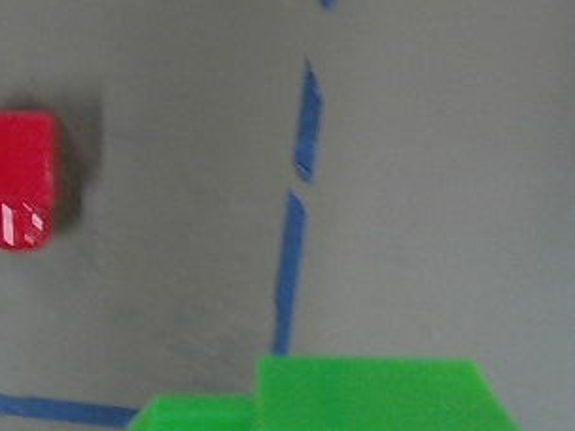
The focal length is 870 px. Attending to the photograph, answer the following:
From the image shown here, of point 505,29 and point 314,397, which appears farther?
point 505,29

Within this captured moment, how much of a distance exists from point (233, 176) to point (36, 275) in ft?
0.324

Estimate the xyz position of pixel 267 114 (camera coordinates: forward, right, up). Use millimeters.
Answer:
(393, -9, 46)

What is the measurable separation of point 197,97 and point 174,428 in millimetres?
272

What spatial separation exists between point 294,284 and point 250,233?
0.103 ft

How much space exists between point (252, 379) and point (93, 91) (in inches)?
5.96

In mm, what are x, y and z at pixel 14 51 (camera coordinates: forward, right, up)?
(374, -119, 71)

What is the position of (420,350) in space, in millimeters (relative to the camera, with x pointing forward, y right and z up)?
(418, 63, -64)

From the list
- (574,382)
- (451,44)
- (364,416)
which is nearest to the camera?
(364,416)

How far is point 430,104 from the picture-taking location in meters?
0.402

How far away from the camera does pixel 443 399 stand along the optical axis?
12.8 cm

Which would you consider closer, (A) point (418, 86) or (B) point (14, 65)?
(B) point (14, 65)

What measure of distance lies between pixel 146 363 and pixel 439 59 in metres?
0.193

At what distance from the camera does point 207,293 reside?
0.400 meters

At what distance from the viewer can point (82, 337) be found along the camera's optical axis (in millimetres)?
395

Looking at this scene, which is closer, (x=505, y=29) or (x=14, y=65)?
(x=14, y=65)

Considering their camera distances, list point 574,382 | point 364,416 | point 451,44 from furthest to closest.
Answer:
point 574,382
point 451,44
point 364,416

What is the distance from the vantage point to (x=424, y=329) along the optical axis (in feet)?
1.366

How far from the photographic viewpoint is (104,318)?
39.5 centimetres

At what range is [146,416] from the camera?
0.134 m

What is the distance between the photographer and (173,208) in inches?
15.47

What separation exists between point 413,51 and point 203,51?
0.095m

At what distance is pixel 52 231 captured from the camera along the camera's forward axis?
38.7cm
